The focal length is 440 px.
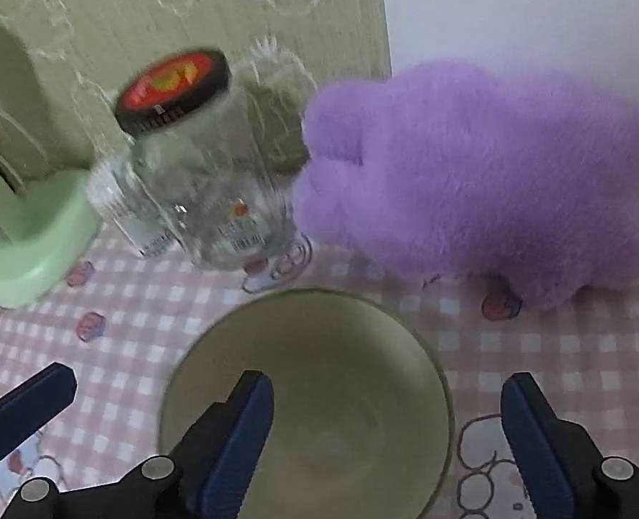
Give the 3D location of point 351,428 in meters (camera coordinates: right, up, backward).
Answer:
(0.014, -0.082, -0.204)

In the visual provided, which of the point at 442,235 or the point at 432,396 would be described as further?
the point at 442,235

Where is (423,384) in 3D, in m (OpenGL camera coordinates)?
(0.042, -0.051, -0.172)

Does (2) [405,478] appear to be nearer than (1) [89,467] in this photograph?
Yes

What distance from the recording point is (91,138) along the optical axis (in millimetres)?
415

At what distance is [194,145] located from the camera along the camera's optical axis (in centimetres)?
23.8

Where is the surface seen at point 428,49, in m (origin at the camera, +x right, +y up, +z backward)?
(0.066, 0.136, -0.256)

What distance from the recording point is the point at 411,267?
0.839 ft

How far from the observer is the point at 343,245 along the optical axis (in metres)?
0.282

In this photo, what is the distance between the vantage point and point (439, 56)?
0.846 ft

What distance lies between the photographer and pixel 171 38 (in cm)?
29.8

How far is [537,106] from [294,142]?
20.0 centimetres

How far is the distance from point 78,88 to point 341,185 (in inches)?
11.48

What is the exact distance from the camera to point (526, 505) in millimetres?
182

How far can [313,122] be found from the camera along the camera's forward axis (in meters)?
0.284

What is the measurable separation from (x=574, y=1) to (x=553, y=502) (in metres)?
0.258

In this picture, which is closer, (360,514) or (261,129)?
(360,514)

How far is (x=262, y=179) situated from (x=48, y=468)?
0.260 metres

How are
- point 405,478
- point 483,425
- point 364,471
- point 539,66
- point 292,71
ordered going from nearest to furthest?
1. point 405,478
2. point 364,471
3. point 483,425
4. point 539,66
5. point 292,71

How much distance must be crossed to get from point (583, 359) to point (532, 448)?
0.172 meters

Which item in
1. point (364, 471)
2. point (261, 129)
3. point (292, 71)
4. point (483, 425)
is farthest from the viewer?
point (261, 129)

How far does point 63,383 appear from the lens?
158 mm

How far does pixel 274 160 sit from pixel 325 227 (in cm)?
12.6
